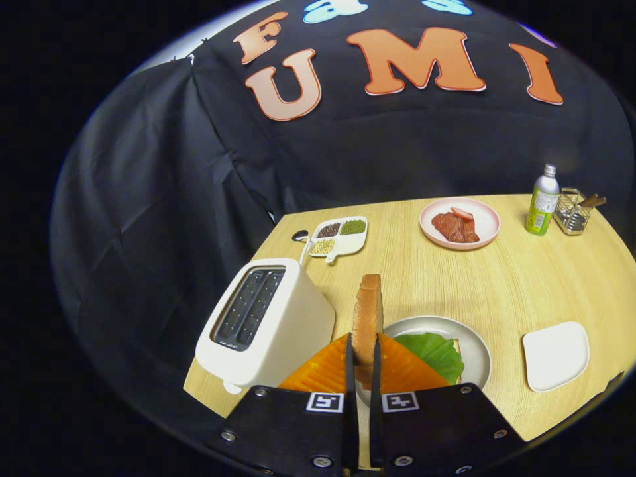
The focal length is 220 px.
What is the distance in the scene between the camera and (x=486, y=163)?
1.679 feet

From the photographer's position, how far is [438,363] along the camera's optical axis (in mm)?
216

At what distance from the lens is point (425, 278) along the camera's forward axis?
1.262ft

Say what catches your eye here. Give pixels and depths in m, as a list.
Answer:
- table [530,285]: 0.253 m
- grey plate [477,351]: 0.207 m

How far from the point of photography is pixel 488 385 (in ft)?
0.529

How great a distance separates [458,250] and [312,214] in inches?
20.33

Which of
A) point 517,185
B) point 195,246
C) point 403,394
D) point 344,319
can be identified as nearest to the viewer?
point 403,394

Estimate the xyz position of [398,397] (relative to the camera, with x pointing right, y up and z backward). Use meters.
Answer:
(0.026, -0.069, -0.056)

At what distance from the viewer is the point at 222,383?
12.93 inches

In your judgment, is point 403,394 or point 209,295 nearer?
point 403,394

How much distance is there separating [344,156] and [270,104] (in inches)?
15.77

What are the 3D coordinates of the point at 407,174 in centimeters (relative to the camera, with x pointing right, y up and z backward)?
(30.1, 26.3, -68.5)

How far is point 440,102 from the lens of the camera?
449 millimetres

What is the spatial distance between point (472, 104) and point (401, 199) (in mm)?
489

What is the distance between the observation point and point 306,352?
0.262 metres

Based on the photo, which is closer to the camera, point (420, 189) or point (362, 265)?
point (362, 265)

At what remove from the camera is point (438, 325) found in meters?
0.272

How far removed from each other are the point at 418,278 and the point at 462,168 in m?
0.488
